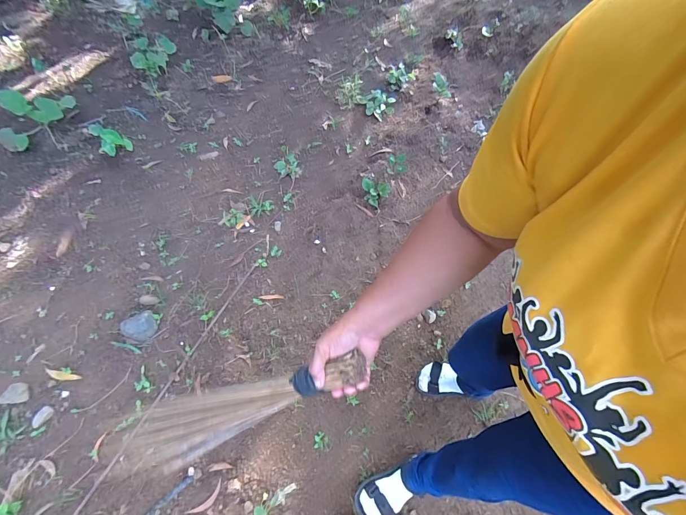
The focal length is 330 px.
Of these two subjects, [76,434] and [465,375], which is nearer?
[465,375]

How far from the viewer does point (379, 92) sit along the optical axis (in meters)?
1.946

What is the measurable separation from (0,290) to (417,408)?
1656 millimetres

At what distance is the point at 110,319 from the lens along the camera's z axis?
129.8cm

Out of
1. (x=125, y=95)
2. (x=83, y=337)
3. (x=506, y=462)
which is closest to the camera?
(x=506, y=462)

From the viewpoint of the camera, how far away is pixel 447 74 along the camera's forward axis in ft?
6.734

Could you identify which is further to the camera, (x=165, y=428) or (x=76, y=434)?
(x=76, y=434)

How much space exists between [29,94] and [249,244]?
1.486 metres

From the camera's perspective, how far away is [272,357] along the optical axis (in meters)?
1.171

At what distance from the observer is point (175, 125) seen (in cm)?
180.2

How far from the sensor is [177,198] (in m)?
1.575

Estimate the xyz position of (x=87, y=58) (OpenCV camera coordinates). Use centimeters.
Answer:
(-158.9, -123.5, 201.9)

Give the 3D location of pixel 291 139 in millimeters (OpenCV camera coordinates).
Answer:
(-297, -678, 1872)

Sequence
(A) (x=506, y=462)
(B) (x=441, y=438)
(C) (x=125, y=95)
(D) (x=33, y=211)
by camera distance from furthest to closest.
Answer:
(C) (x=125, y=95)
(D) (x=33, y=211)
(B) (x=441, y=438)
(A) (x=506, y=462)

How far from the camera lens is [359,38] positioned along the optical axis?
2355 mm

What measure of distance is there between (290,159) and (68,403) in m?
1.403

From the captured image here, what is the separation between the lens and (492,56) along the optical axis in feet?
6.713

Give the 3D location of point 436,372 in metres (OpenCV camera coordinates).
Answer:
(0.313, 0.383, 1.088)

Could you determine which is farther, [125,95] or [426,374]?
[125,95]

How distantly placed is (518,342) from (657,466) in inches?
4.12

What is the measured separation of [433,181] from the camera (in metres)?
1.565

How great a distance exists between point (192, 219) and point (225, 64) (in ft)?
3.775

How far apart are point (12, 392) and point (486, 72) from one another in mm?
2771
